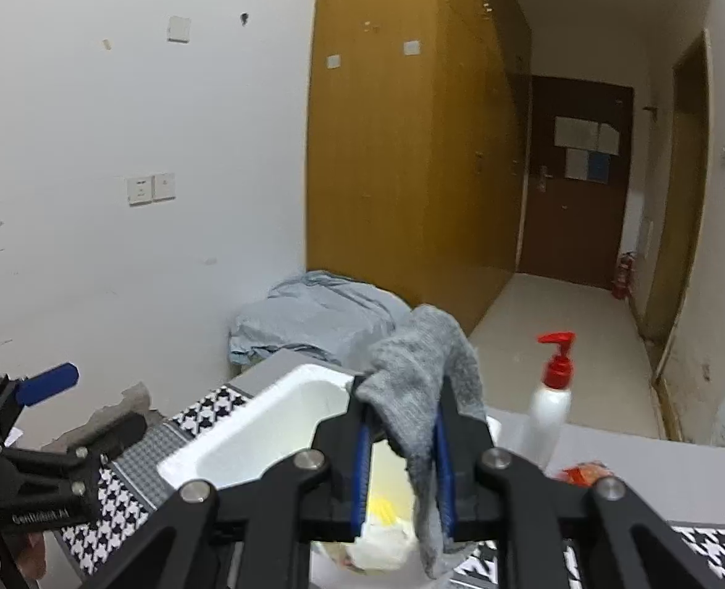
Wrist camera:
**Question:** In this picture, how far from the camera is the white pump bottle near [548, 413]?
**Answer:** 307 mm

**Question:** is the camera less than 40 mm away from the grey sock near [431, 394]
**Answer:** No

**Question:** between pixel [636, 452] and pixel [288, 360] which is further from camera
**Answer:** Pixel [288, 360]

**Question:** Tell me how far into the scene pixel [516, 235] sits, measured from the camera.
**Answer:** 3391 mm

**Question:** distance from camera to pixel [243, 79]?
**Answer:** 1190 mm

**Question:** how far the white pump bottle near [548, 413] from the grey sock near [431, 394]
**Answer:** 272 mm

